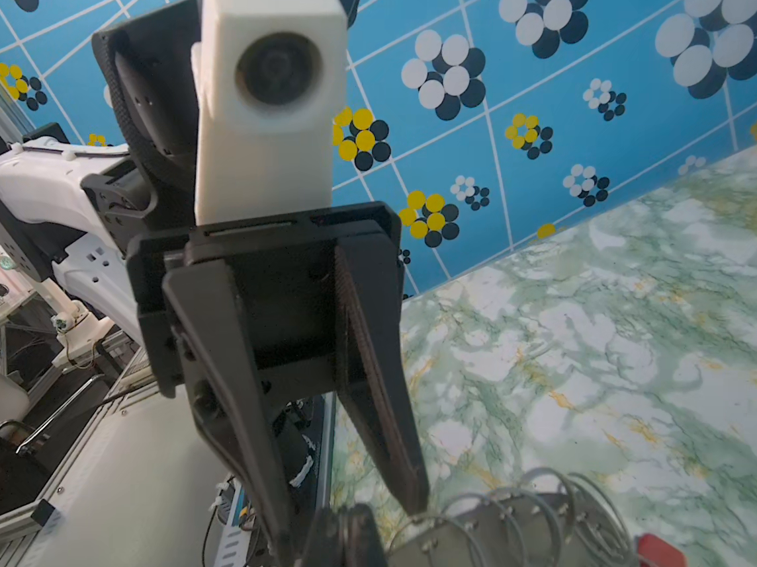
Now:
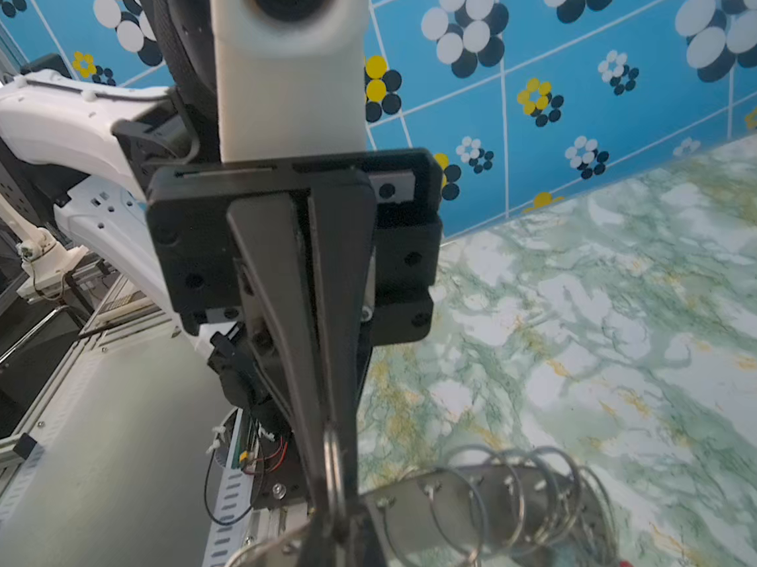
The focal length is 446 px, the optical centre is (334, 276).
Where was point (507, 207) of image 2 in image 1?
[511, 241]
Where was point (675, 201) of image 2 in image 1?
[678, 218]
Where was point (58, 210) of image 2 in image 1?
[56, 266]
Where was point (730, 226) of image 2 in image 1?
[738, 238]
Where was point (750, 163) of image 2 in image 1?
[754, 173]
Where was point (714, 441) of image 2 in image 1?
[732, 469]
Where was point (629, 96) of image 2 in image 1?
[620, 120]
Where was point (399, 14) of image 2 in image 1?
[378, 69]
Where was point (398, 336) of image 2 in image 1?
moved
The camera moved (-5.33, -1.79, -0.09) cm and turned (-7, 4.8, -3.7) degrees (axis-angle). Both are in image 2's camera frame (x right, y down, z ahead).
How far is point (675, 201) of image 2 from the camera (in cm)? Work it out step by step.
Same point in image 1: (678, 218)
Lens distortion: small
With the camera's turn undone = (678, 218) rotated by (7, -4.8, 3.7) degrees = (632, 187)
Shift in x = 632 - 675 = -43 px
Pixels from centre = 632 - 334 = 298 px
Depth = (focal length · move right - pixels from centre · move ahead) / shift = (446 · (-5.33) - 298 · (-0.09)) / (-43) = (-2377.18 - (-26.82)) / (-43) = -2350.36 / (-43) = 54.7 cm
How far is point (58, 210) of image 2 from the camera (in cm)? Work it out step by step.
Same point in image 1: (56, 266)
Lens distortion: small
With the camera's turn undone = (56, 266) rotated by (7, -4.8, 3.7) degrees = (0, 188)
Shift in x = 0 - 58 = -58 px
Pixels from centre = 0 - 334 = -334 px
Depth = (focal length · move right - pixels from centre · move ahead) / shift = (446 · (-5.33) - (-334) · (-0.09)) / (-58) = (-2377.18 - 30.06) / (-58) = -2407.24 / (-58) = 41.5 cm
